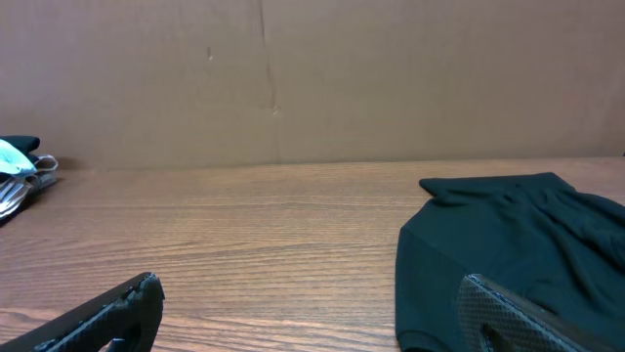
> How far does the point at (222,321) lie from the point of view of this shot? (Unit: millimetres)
312 millimetres
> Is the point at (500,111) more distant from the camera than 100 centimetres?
no
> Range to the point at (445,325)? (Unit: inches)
11.3 inches
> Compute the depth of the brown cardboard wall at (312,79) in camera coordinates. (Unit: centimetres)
56.5 centimetres
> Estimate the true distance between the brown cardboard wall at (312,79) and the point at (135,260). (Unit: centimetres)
39.6 centimetres
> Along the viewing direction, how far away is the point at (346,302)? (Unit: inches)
12.6 inches
